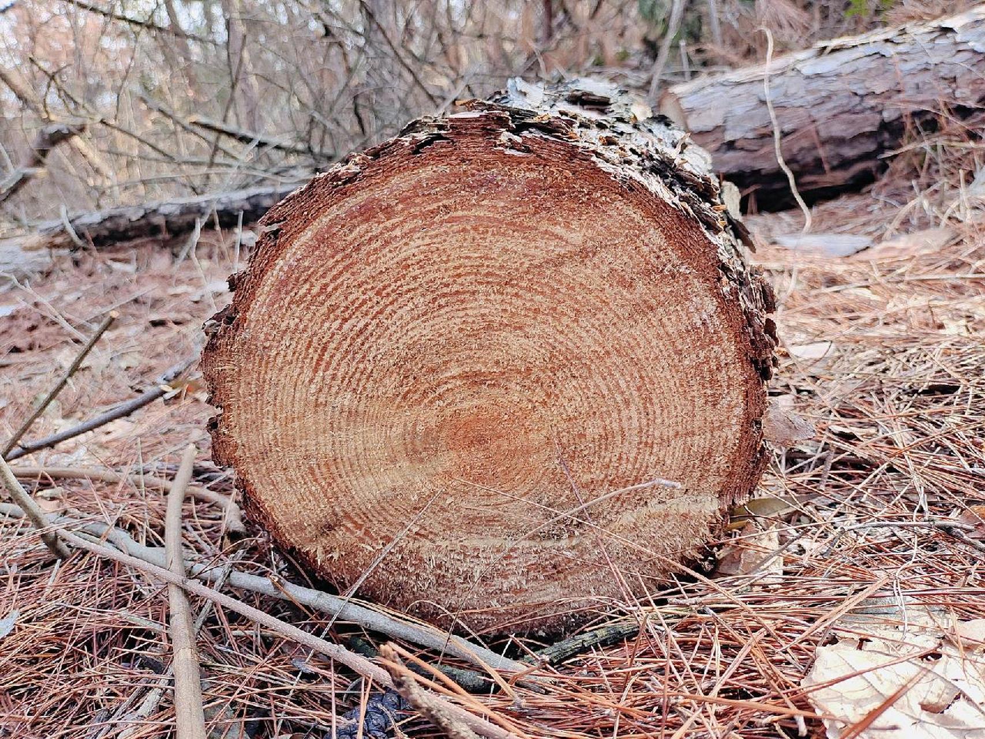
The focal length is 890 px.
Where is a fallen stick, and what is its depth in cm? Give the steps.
Position in the image: (157, 217)
Edges: (19, 242), (299, 183)
Apparent span = sqrt((299 - 19)^2 + (242 - 183)^2) = 286 px
True span: about 60.0 cm
Distance from the camera = focal length * true span / apparent span = 890 * 60.0 / 286 = 186.7 cm
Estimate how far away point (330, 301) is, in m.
0.762
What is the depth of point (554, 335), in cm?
76.9
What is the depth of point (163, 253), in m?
1.891
